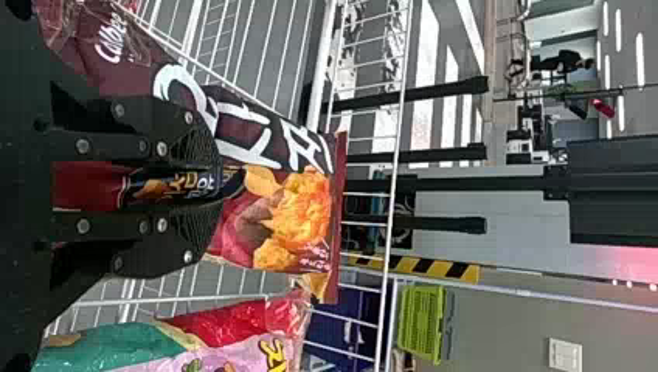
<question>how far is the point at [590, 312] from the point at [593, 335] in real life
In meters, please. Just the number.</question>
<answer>0.10</answer>
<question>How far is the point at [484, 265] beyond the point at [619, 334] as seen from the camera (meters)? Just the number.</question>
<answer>0.41</answer>
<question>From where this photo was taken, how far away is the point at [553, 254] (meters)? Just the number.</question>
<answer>1.64</answer>
